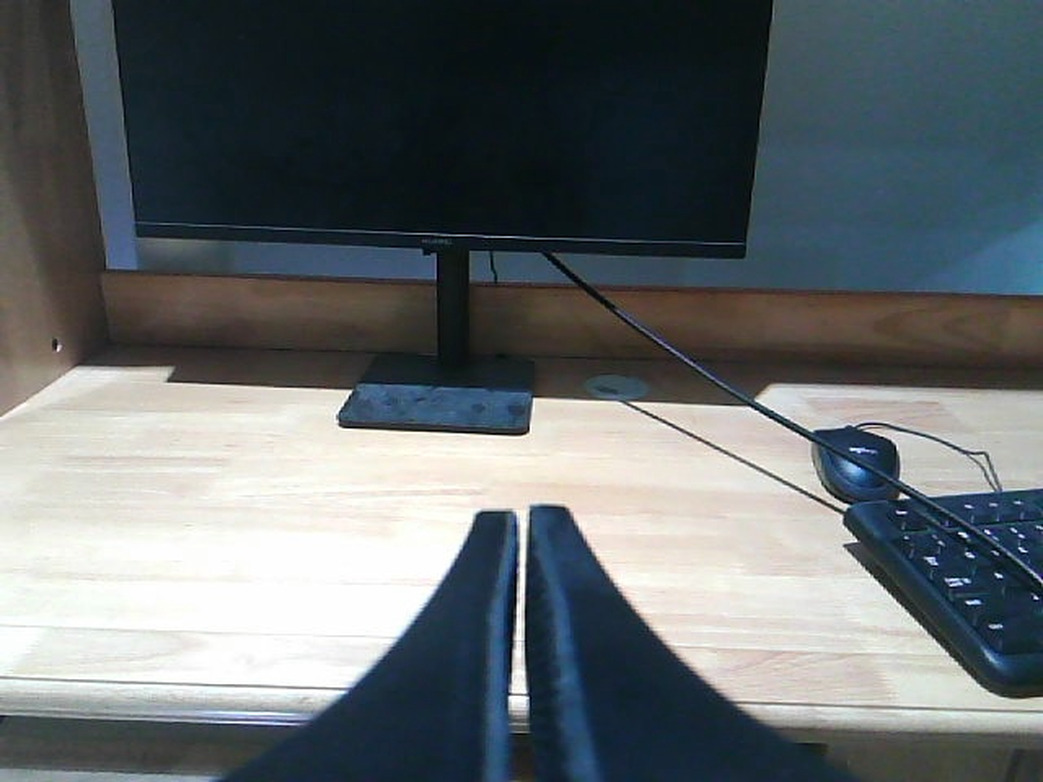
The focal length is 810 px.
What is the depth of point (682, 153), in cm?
67.4
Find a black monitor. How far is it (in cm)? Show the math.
Position in the image: (442, 123)
Edge pixels: (132, 216), (748, 216)
Size in the image = 748 − 132 = 616 px
True size ≈ 52.9 cm
Distance from the camera = focal length × true size / size in the image = 810 × 52.9 / 616 = 69.6 cm
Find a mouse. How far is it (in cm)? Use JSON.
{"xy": [856, 461], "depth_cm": 57.6}
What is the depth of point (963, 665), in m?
0.45
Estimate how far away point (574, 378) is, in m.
0.84
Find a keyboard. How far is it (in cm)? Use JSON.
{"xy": [970, 571], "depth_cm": 49.0}
